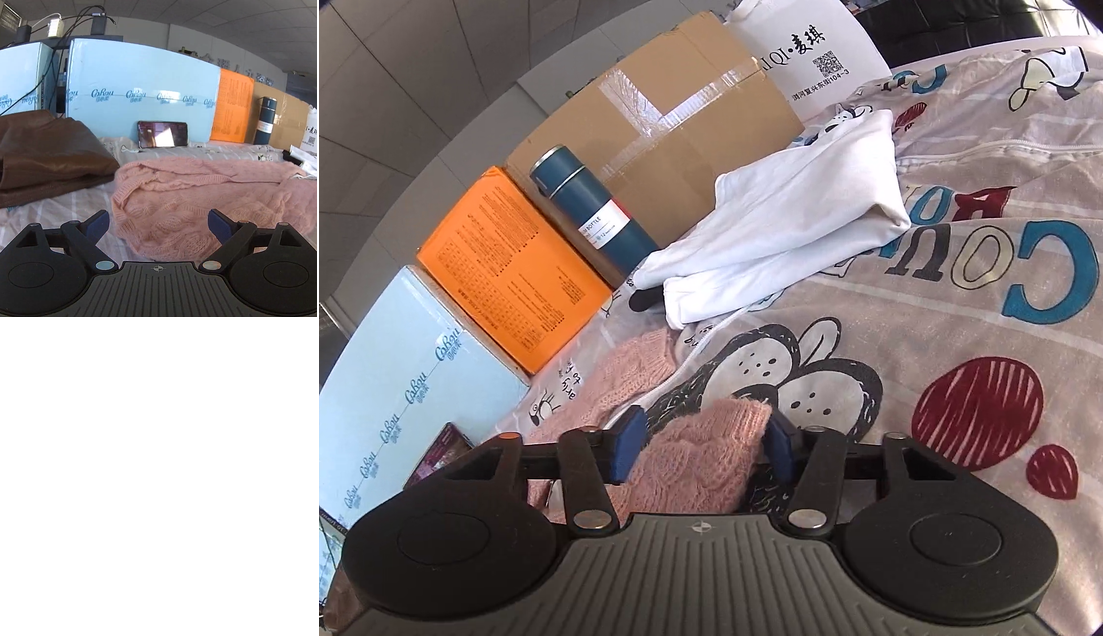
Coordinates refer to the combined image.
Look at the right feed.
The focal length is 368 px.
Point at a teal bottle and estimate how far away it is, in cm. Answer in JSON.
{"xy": [593, 215], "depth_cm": 44.2}
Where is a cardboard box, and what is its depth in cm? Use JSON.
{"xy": [672, 128], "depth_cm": 49.0}
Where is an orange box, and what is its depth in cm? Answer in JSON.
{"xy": [515, 269], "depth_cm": 50.2}
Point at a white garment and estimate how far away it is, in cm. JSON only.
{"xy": [789, 215], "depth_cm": 23.7}
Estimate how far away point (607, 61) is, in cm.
333.9
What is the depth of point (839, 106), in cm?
41.4
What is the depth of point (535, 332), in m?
0.541
